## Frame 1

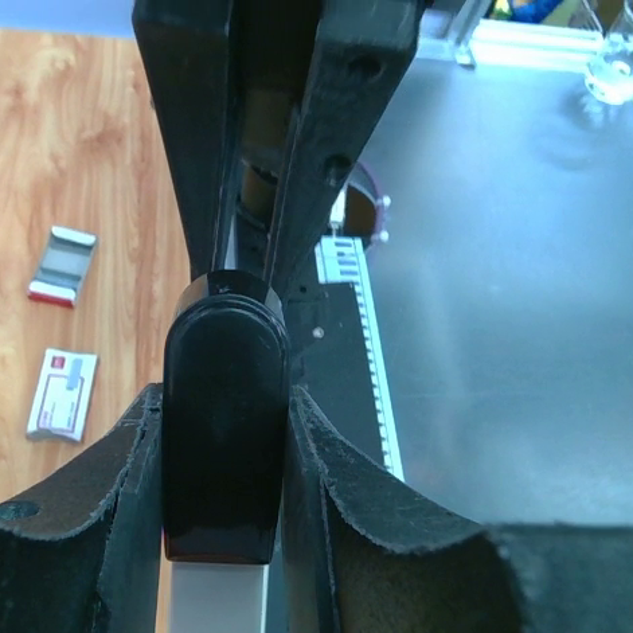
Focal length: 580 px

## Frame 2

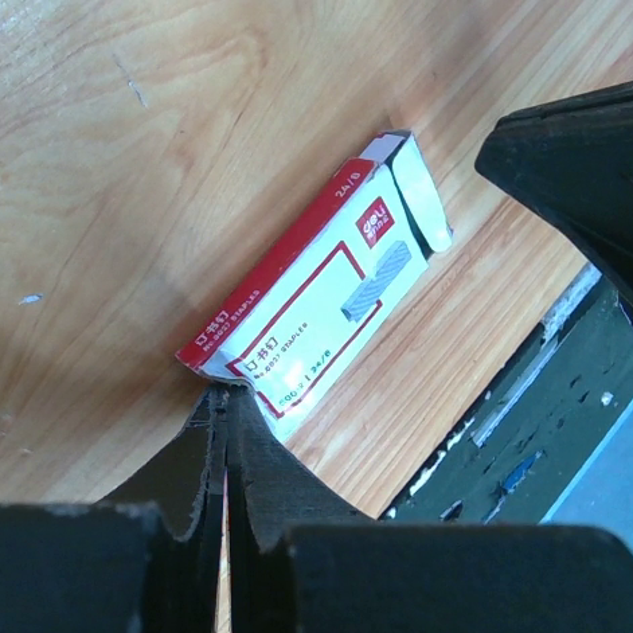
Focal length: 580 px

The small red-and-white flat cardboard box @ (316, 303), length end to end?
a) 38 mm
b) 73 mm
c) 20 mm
b
